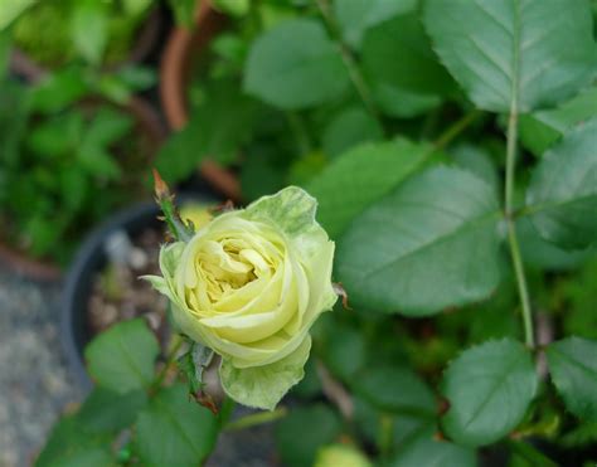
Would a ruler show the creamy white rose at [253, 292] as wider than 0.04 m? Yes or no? yes
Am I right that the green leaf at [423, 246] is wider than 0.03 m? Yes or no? yes
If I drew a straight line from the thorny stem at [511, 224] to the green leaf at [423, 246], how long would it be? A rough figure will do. 0.04 m
